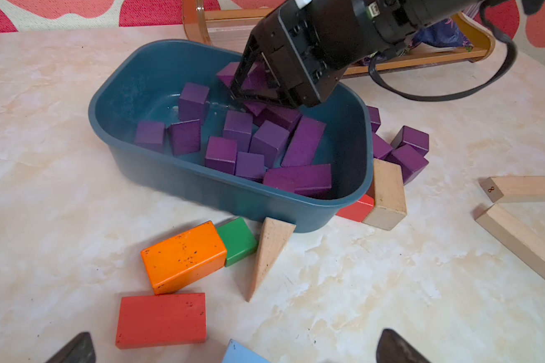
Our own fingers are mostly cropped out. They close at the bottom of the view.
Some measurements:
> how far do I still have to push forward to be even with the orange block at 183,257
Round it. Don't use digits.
Four inches
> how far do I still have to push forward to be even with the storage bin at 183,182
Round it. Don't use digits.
Six inches
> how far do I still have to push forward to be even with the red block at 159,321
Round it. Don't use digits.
Three inches
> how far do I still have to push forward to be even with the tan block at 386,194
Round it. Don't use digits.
Seven inches
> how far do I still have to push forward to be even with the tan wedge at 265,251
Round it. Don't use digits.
Four inches
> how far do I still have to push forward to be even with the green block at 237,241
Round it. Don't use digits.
Five inches
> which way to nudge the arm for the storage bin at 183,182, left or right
Left
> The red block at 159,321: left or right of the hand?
Left
